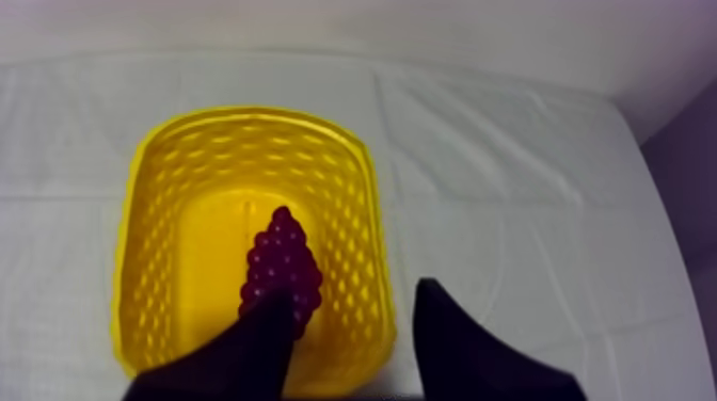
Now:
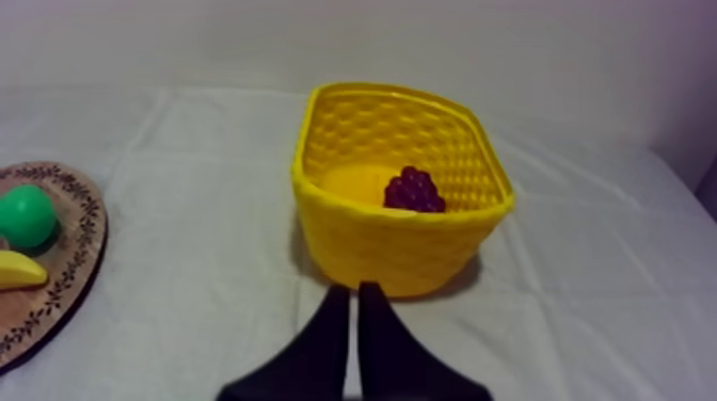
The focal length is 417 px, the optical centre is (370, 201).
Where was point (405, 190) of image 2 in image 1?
[269, 269]
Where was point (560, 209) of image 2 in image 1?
[482, 224]
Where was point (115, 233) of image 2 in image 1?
out of view
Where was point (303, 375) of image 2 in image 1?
on the gripper
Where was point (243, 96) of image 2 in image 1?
[98, 66]
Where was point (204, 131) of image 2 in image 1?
[50, 142]
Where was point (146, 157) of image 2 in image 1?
out of view
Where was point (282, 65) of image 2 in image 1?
[141, 18]
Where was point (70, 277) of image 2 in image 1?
out of view
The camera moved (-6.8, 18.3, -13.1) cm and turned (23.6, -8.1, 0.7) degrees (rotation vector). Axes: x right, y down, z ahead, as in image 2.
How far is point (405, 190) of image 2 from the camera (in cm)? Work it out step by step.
Match in image 1: (269, 269)
Lens distortion: small
With the camera's turn undone = (269, 269) rotated by (-23.6, 8.1, -0.7) degrees = (321, 467)
Shift in y = 467 - 190 = 277 px
Pixels from centre = 467 - 201 = 266 px
Depth = (focal length * move down - pixels from centre * move ahead) / shift = (417 * 18.3 - 266 * (-13.1)) / 277 = (7631.1 - (-3484.6)) / 277 = 11115.7 / 277 = 40.1 cm
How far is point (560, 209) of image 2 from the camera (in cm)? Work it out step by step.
Match in image 1: (482, 224)
Lens distortion: too large to triangulate
Depth: about 50.3 cm
